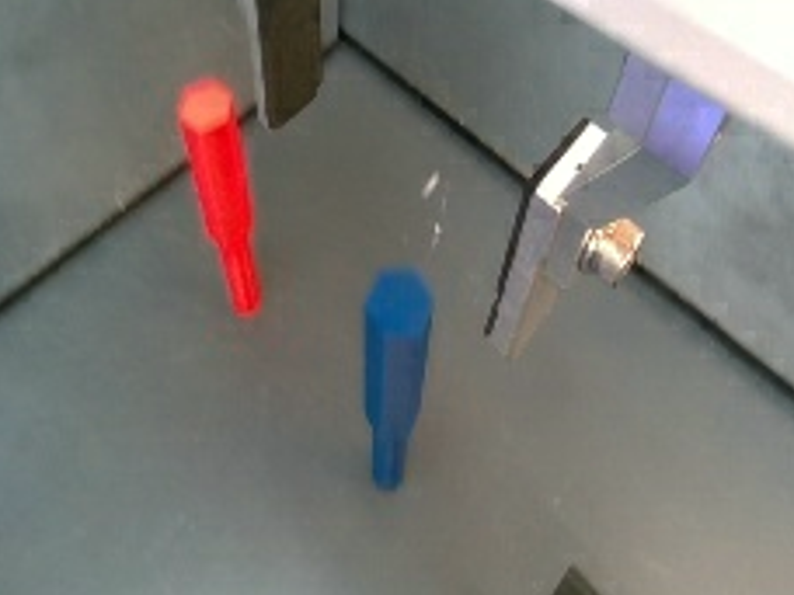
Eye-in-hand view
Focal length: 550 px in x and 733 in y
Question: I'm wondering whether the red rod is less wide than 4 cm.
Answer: yes

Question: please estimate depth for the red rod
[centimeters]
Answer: Approximately 24 cm.

